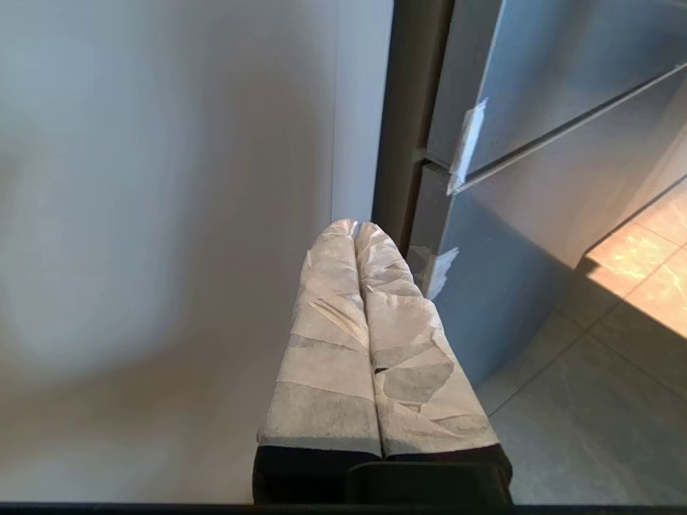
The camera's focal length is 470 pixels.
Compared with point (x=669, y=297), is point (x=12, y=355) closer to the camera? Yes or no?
yes
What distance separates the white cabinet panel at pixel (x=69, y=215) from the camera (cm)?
roughly 32.9cm
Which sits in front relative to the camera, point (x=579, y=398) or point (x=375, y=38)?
point (x=375, y=38)
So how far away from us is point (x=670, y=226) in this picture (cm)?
roughly 170.5cm
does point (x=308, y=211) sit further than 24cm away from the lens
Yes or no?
yes
